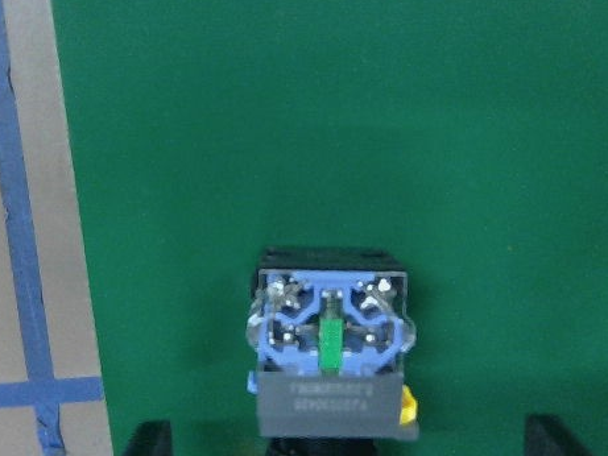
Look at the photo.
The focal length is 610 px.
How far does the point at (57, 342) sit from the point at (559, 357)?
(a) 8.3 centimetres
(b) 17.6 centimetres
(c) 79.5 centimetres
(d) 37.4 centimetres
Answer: b
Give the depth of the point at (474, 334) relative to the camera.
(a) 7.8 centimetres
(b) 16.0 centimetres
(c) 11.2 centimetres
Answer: b
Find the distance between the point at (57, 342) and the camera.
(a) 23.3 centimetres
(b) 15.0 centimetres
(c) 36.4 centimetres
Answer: a
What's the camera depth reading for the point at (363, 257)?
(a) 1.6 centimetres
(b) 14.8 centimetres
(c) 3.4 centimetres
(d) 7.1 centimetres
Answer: b
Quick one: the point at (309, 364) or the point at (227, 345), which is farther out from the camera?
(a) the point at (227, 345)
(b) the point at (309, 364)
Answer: a
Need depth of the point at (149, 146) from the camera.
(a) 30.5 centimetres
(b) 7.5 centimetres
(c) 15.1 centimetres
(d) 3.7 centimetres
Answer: c
